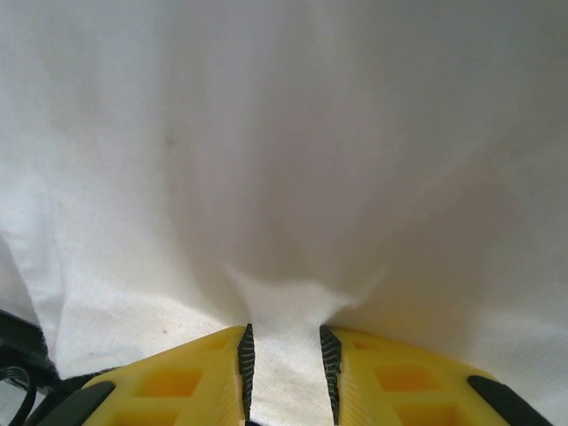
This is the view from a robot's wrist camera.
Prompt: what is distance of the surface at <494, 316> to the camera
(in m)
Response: 0.076 m

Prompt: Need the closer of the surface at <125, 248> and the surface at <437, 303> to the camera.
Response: The surface at <437, 303>

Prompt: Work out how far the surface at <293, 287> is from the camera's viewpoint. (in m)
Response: 0.093 m

